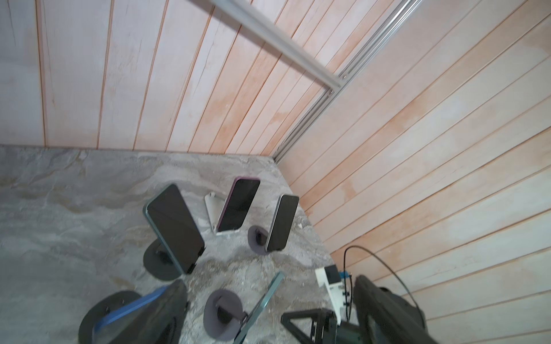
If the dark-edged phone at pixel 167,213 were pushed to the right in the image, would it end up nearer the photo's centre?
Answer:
yes
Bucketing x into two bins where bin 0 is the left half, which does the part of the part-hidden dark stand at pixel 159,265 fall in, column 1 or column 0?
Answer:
column 0
